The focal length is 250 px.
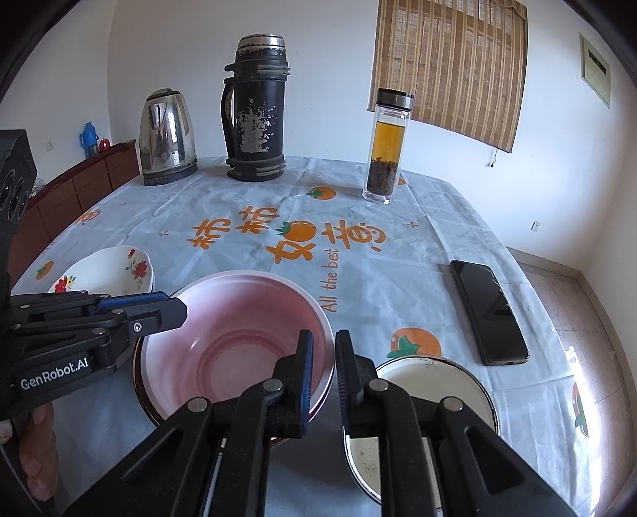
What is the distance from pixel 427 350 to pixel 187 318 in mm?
205

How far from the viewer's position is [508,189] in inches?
58.24

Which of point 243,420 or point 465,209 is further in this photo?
point 465,209

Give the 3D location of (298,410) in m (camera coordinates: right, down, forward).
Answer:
(-0.007, 0.044, 0.071)

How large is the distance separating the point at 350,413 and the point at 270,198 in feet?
1.322

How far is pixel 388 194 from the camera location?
1.437ft

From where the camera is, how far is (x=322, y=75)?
1.239 m

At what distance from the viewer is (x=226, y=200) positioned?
0.405 metres

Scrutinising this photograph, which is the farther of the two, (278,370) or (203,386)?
(203,386)

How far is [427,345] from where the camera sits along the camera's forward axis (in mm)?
211

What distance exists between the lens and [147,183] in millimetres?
483

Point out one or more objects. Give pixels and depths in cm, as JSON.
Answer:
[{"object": "black phone", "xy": [490, 314], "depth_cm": 23.3}, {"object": "bench", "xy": [398, 278], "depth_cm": 27.9}]

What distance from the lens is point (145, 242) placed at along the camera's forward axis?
298 millimetres

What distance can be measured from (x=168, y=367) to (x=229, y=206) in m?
0.320

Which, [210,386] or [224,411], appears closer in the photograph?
[224,411]

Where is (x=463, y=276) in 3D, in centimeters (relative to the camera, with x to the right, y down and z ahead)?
(18.6, 0.4, 28.0)

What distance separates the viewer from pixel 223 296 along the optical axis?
0.165m

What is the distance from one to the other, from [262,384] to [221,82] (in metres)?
2.032
